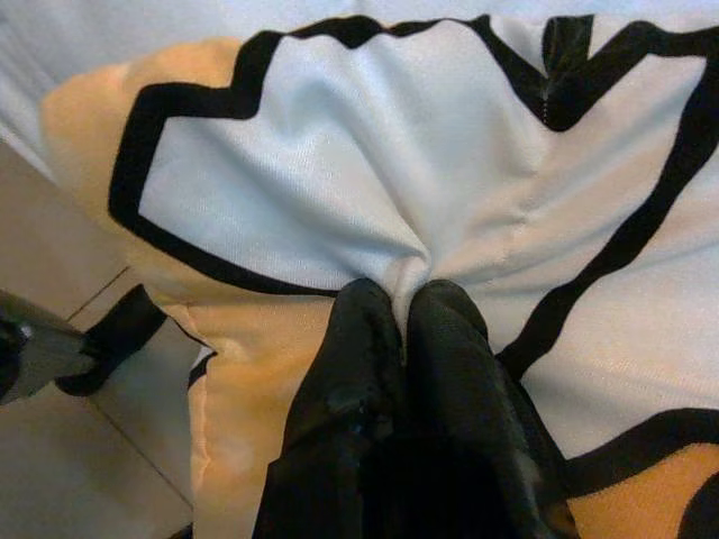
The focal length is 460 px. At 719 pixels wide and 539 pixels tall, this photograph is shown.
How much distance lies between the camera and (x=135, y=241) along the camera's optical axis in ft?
0.310

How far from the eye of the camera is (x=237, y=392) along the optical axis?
4.19 inches

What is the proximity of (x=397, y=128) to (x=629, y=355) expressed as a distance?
2.44 inches

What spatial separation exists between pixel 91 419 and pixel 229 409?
0.600 m

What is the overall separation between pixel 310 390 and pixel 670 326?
70mm

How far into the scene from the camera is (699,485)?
0.241ft

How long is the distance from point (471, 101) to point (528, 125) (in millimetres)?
12

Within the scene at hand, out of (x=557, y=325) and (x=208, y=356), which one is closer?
(x=557, y=325)

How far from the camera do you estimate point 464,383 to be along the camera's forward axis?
62 millimetres

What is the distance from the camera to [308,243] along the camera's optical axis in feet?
0.317

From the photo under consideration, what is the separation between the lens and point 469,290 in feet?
0.320

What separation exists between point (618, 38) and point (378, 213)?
55 mm

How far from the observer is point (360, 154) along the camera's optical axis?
0.092m

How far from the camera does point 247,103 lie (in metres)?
0.082

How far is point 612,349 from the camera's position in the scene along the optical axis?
0.086 m

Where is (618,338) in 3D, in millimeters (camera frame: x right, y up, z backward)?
(50, -13, -87)

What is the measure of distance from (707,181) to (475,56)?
0.047 meters

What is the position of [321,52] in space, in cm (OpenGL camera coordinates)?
(-0.7, 4.0, -8.4)

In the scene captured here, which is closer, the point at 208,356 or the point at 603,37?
the point at 603,37

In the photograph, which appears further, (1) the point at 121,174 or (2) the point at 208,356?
(2) the point at 208,356

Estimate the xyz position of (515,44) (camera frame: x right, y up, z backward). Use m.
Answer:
(0.030, 0.043, -0.086)
